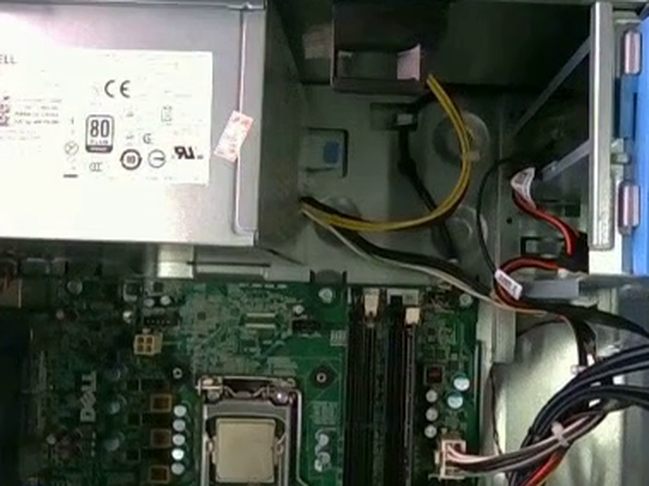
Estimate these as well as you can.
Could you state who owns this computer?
The owner of the computer cannot be determined from the photo.
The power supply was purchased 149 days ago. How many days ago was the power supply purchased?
The power supply was purchased 149 days ago.
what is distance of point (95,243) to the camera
Roughly 23.3 centimetres
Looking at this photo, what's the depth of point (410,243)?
Roughly 36.1 centimetres
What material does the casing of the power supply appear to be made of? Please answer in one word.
Metal
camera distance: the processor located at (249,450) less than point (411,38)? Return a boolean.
False
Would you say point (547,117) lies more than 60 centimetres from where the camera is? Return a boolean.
False
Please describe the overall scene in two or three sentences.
The photo shows the interior of an open desktop computer. A power supply with a white label occupies the upper left, and a green circuit board with a square processor and memory slots lies below it. Bundles of black, yellow, red and white cables run across the centre and right side of the case.
